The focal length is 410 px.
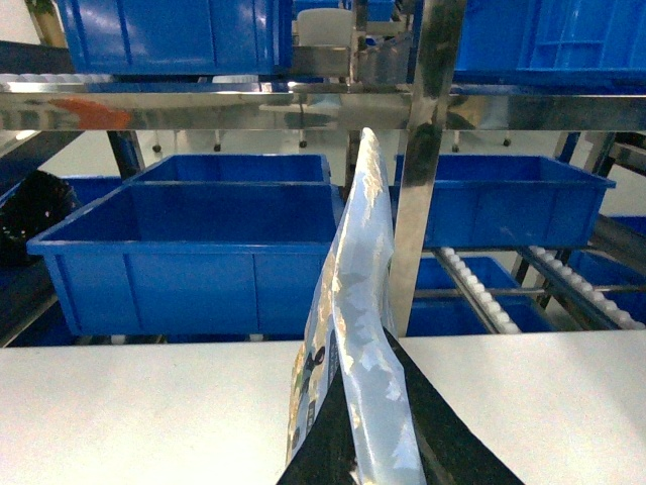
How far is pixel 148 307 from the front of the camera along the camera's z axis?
24.91 inches

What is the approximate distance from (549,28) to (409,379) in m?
0.449

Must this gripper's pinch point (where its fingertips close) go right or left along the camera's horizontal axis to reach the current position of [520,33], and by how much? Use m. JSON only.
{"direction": "right", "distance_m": 0.188}

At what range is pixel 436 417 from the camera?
0.066 m

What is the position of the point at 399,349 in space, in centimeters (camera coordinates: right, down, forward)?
(1.3, 2.0, 8.0)

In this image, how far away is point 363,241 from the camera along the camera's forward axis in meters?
0.099

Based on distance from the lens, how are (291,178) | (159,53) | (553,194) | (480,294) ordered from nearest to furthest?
(159,53)
(480,294)
(553,194)
(291,178)

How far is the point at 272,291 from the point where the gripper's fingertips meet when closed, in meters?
0.541

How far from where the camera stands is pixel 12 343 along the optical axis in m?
0.695

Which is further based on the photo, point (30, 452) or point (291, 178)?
point (291, 178)

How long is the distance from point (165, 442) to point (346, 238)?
472 millimetres

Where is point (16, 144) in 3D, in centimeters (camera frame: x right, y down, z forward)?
(-60.9, -20.0, 77.7)

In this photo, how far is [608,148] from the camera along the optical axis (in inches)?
45.05

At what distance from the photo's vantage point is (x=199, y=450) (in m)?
0.458

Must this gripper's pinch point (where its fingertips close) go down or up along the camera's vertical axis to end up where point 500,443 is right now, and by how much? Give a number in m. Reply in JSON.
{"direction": "down", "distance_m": 0.205}

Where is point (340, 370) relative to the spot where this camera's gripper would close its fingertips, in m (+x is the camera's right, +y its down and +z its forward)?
(-0.007, -0.001, -0.026)

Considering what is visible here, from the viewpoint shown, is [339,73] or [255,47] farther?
[339,73]

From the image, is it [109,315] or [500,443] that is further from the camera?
[109,315]

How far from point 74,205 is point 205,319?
678 millimetres

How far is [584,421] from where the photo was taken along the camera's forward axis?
0.495 metres

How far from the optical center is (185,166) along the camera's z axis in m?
1.190

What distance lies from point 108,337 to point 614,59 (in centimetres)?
77.0

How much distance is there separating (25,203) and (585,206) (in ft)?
4.591

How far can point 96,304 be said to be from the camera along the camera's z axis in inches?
24.68

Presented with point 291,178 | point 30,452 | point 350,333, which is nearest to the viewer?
point 350,333

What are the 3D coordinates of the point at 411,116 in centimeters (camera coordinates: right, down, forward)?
(7.7, -13.3, 40.8)

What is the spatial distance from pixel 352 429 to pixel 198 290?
59.4 centimetres
